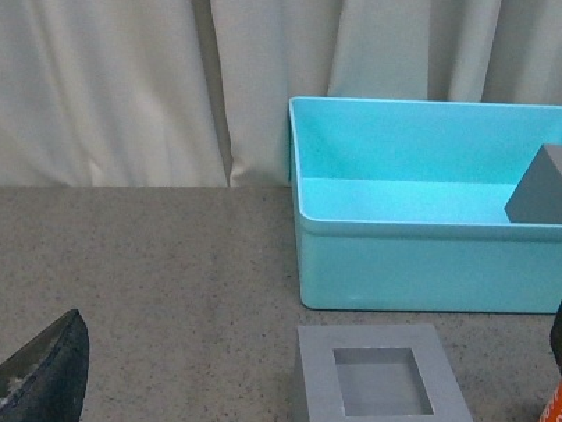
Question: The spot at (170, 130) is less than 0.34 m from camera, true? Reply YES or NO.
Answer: NO

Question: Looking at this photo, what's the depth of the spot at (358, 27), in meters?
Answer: roughly 0.563 m

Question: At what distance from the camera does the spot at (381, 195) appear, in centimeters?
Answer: roughly 64.5 cm

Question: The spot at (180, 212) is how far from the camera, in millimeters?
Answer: roughly 602 mm

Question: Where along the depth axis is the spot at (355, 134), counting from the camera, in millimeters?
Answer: roughly 633 mm

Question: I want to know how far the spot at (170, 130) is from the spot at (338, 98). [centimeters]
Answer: roughly 18.8 cm

